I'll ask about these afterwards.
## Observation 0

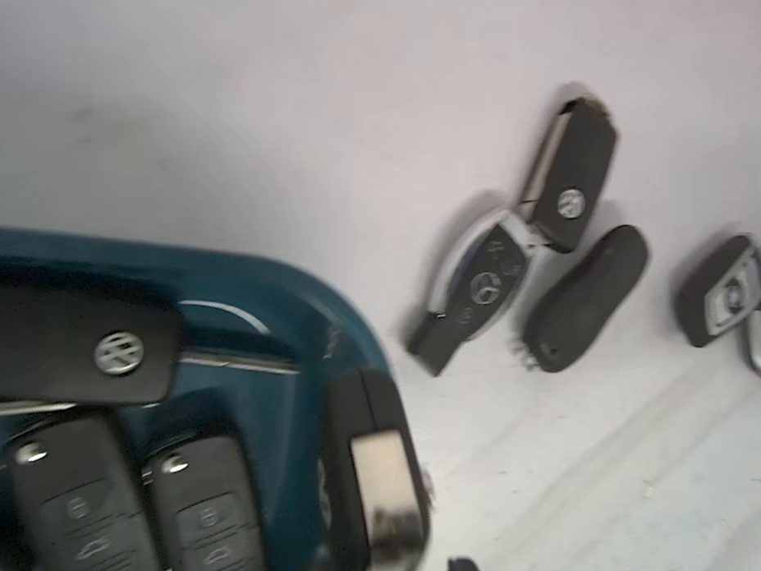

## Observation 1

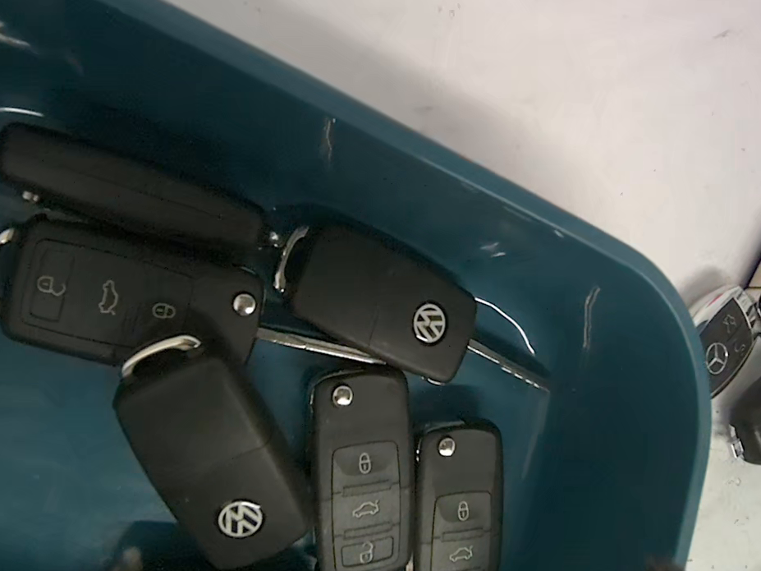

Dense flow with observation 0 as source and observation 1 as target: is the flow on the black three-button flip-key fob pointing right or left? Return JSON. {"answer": "right"}
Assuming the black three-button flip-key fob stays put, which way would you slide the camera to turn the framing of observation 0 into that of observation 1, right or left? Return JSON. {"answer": "left"}
